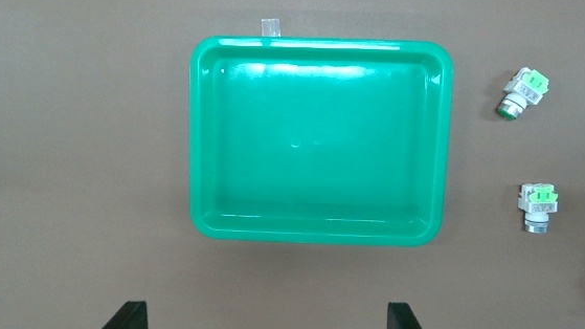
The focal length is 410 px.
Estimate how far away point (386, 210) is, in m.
0.56
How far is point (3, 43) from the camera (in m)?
0.55
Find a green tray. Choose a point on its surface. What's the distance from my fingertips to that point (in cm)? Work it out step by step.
Where the fingertips would meet: pixel (268, 311), depth: about 16.4 cm
Green tray: pixel (317, 153), depth: about 55.2 cm
Ahead = object depth - fingertip depth = 55.2 - 16.4 = 38.8 cm
Right of the fingertips: about 4.2 cm
Down from the fingertips: about -6.8 cm
Distance = sqrt(ahead^2 + right^2 + down^2) = sqrt(38.8^2 + 4.2^2 + (-6.8)^2) = 39.6 cm
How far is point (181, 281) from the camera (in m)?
0.58
